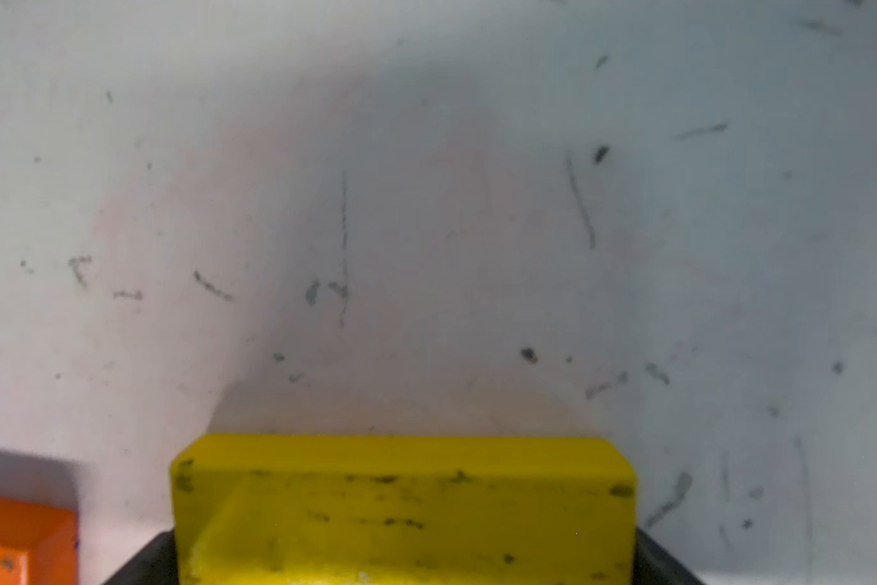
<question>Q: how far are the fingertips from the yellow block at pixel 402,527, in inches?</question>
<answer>0.7 in.</answer>
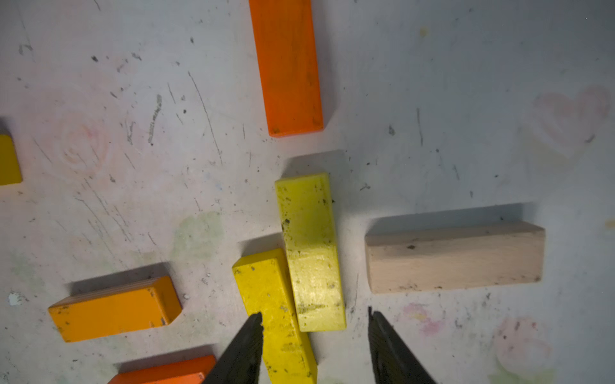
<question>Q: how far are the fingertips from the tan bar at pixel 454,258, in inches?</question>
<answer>3.2 in.</answer>
